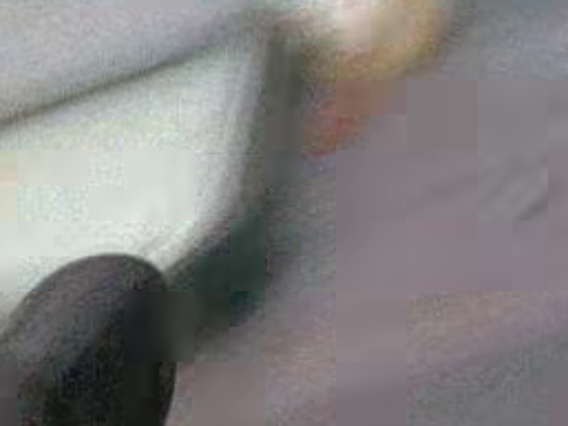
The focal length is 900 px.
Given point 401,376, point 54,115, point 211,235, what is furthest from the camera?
point 54,115

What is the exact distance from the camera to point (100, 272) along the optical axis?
0.315 feet

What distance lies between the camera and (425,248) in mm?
244

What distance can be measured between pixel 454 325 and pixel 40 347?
14.5cm

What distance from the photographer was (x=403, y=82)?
35.1 cm

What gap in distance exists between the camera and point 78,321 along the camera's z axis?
0.280ft

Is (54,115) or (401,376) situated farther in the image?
(54,115)

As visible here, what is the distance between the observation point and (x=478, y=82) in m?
0.333

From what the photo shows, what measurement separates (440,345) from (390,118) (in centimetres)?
13.7

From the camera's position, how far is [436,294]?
0.224m

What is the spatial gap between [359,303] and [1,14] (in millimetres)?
174

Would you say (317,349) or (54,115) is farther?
(54,115)

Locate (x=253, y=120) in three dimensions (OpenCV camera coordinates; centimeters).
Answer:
(-1.0, -3.0, 30.5)

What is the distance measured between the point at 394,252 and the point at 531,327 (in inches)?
2.12

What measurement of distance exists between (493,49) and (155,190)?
0.160m

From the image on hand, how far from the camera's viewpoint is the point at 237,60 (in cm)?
35.3

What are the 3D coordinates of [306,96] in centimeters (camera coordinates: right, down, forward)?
(0.9, -4.6, 36.2)

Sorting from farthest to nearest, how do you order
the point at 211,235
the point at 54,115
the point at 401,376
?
the point at 54,115 → the point at 211,235 → the point at 401,376

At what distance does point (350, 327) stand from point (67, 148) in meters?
0.143

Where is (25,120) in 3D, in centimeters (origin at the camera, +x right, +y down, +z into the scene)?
(-9.4, -3.4, 35.0)

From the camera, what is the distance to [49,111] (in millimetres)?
352

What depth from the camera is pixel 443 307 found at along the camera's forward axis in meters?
0.218
